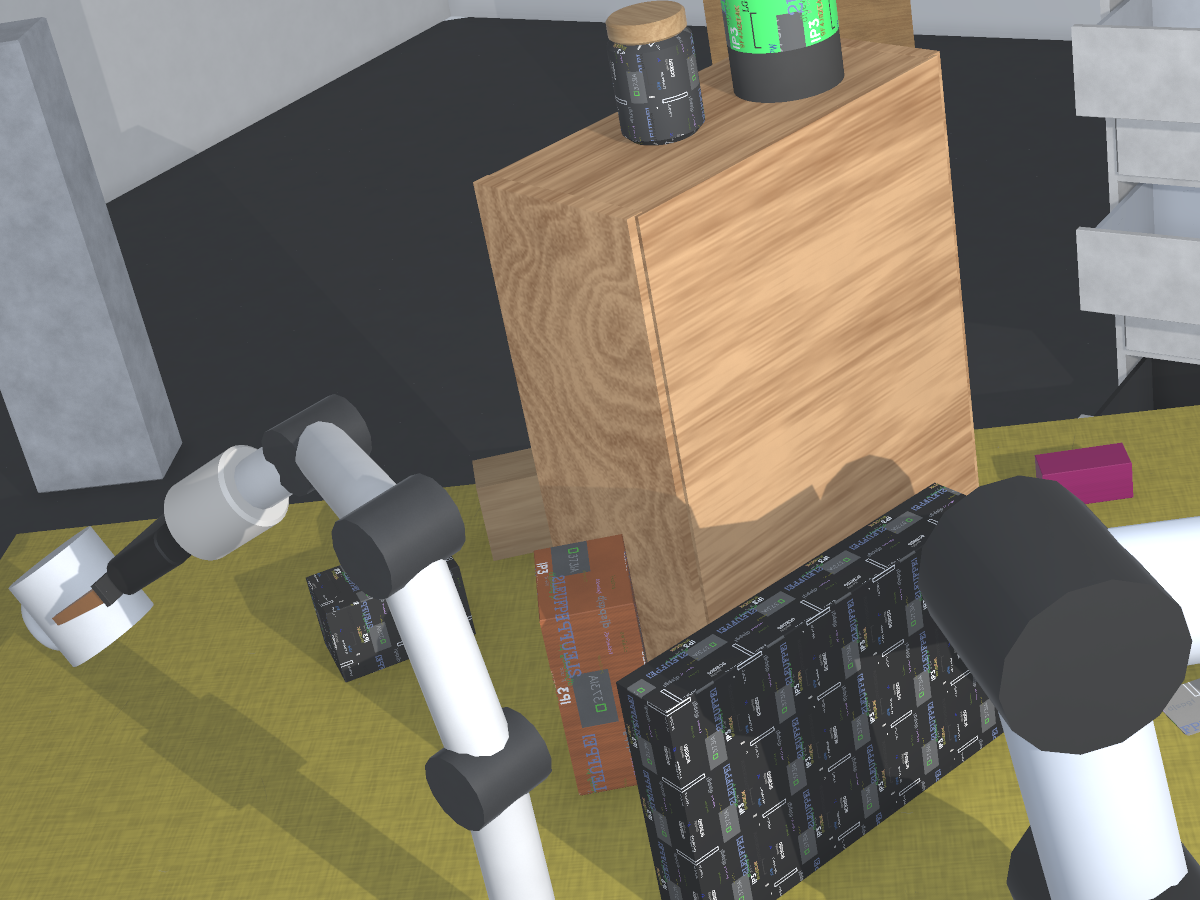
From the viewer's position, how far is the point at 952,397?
1.649 metres

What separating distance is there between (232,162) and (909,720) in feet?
13.382

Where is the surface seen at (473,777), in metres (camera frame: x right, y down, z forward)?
(-0.077, 0.198, 1.166)

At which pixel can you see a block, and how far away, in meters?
(1090,472), 1.671 meters

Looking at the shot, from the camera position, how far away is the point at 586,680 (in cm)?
140.6

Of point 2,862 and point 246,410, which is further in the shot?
point 246,410

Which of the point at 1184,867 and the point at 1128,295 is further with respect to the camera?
the point at 1128,295

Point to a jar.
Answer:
(654, 73)

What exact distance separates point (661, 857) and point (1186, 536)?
17.75 inches

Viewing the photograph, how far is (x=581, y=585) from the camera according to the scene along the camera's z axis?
4.621 ft

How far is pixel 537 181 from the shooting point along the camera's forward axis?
56.26 inches

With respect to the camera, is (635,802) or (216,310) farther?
(216,310)

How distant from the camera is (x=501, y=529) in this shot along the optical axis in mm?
1762

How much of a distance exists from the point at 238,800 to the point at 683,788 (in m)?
0.458

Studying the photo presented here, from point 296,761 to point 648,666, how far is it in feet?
1.433

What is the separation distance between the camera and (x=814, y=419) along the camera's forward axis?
152.7 cm

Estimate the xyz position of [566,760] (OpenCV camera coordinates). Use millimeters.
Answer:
(-26, 242, 1501)

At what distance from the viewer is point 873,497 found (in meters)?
1.607

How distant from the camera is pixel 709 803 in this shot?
1249mm
